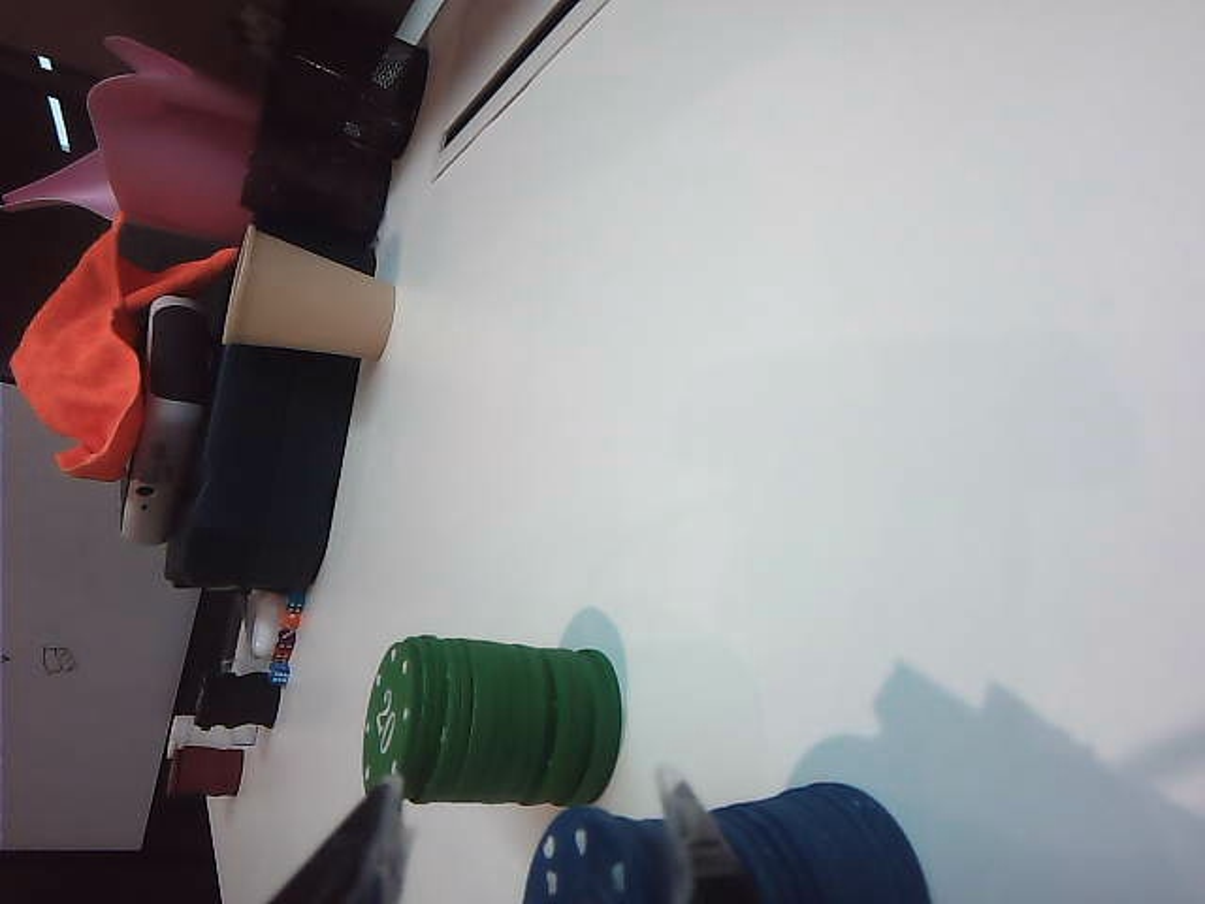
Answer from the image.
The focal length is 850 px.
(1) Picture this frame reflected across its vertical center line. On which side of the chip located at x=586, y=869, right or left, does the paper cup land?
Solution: Right
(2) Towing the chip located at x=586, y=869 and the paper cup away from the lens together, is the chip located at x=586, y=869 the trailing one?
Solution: Yes
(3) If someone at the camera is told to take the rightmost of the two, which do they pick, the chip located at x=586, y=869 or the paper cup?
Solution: The chip
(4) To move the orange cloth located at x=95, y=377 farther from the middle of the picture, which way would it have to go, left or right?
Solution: Left
